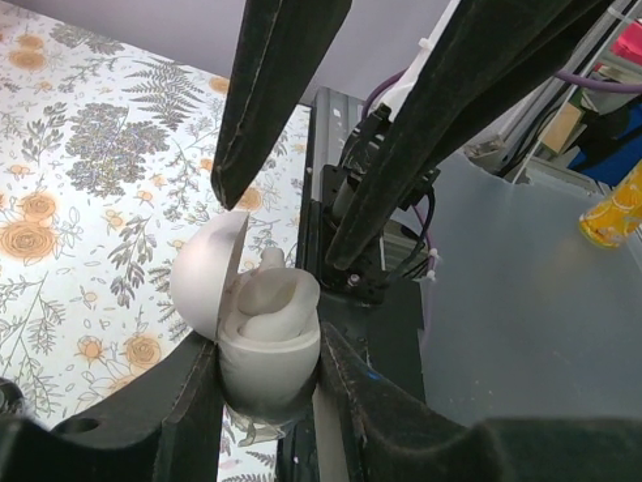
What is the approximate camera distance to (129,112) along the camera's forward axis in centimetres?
57.4

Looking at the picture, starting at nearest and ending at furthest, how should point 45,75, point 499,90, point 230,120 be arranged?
point 230,120, point 499,90, point 45,75

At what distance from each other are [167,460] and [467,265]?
0.591 m

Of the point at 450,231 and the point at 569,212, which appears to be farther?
the point at 569,212

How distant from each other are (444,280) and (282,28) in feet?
1.696

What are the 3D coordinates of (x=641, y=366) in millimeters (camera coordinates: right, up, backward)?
(369, -146, -614)

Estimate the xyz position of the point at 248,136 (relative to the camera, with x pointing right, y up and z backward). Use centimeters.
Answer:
(-1.5, 2.1, -10.4)

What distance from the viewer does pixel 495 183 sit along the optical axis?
786 millimetres

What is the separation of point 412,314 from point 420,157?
17.26 inches

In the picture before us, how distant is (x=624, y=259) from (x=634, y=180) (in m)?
0.124

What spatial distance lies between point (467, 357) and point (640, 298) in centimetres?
34.7

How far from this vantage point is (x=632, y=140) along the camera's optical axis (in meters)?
1.857

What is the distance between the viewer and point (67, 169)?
47.9cm

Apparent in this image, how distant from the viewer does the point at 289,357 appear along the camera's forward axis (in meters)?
0.109

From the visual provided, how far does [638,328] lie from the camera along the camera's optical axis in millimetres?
664

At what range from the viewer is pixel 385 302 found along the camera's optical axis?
52.0 cm

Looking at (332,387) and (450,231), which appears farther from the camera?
(450,231)

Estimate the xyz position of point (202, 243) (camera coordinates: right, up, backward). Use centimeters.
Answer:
(-2.7, -0.1, -11.6)

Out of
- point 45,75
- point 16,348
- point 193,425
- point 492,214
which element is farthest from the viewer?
point 492,214

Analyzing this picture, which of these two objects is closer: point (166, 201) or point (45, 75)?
point (166, 201)

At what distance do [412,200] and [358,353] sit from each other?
14.7 centimetres

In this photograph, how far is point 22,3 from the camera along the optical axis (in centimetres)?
67.9

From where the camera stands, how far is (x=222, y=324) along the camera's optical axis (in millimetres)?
114
